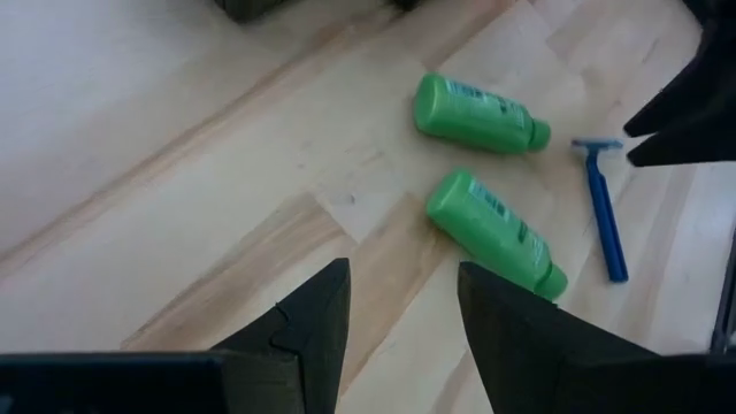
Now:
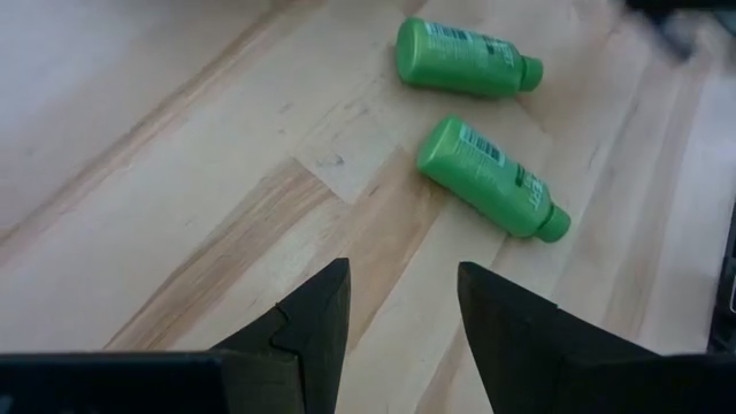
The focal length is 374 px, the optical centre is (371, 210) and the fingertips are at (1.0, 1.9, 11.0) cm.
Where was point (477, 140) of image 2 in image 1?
[485, 195]
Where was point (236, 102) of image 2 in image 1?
[260, 135]
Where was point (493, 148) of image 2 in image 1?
[499, 204]
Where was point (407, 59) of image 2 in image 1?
[425, 111]
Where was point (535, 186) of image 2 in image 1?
[536, 244]
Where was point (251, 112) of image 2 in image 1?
[273, 145]
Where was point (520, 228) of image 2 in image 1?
[520, 282]
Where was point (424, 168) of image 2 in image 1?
[432, 215]
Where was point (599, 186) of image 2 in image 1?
[596, 250]
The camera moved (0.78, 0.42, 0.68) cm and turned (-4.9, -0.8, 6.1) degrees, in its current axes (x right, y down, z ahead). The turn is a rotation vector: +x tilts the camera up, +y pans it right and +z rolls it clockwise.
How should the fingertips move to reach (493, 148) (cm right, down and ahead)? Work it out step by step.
In image 1: (499, 204)
Lens distortion: small
Corrected for the turn = (499, 204) rotated by (4.9, 0.8, -6.1) degrees = (503, 158)
Disparity in x = 503 - 493 = 10 px
Pixels from centre = 503 - 371 = 132 px
Depth = (focal length × move right - pixels from centre × move ahead) / disparity = (374 × 0.78 - 132 × 0.68) / 10 = (291.72 - 89.76) / 10 = 201.96 / 10 = 20.2 cm
Right of the camera = (x - centre x) × depth / focal length = (493 - 371) × 20.2 / 374 = 6.6 cm
Down from the camera = (y - centre y) × depth / focal length = (148 - 210) × 20.2 / 374 = -3.3 cm
From the fingertips = (right, down, depth) - fingertips = (6.6, -3.3, 20.2) - (1.0, 1.9, 11.0) = (5.6, -5.2, 9.2) cm
Would the fingertips close on that exact spot? no
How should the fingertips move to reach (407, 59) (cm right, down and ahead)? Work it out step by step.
In image 1: (425, 111)
Lens distortion: small
Corrected for the turn = (425, 111) rotated by (4.9, 0.8, -6.1) degrees = (419, 70)
Disparity in x = 419 - 407 = 12 px
Pixels from centre = 419 - 371 = 48 px
Depth = (focal length × move right - pixels from centre × move ahead) / disparity = (374 × 0.78 - 48 × 0.68) / 12 = (291.72 - 32.64) / 12 = 259.08 / 12 = 21.6 cm
Right of the camera = (x - centre x) × depth / focal length = (407 - 371) × 21.6 / 374 = 2.1 cm
Down from the camera = (y - centre y) × depth / focal length = (59 - 210) × 21.6 / 374 = -8.7 cm
From the fingertips = (right, down, depth) - fingertips = (2.1, -8.7, 21.6) - (1.0, 1.9, 11.0) = (1.1, -10.6, 10.6) cm
Would the fingertips close on that exact spot? no
